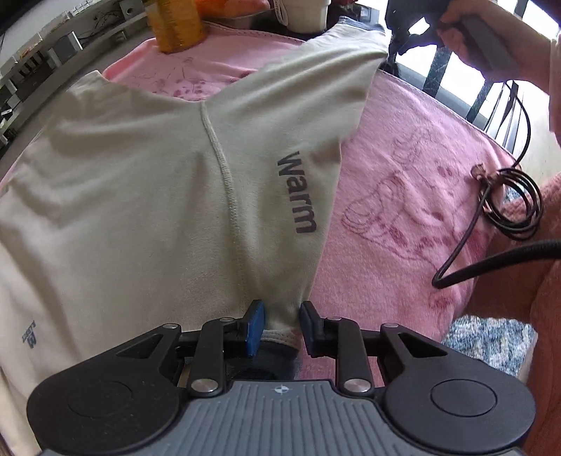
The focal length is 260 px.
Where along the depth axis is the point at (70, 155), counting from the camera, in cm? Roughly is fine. 24
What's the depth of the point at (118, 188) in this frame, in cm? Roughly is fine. 21
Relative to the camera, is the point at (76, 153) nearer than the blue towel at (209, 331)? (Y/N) no blue towel in this image
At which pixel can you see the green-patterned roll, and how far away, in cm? no green-patterned roll in this image
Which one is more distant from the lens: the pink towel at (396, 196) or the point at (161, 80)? point at (161, 80)
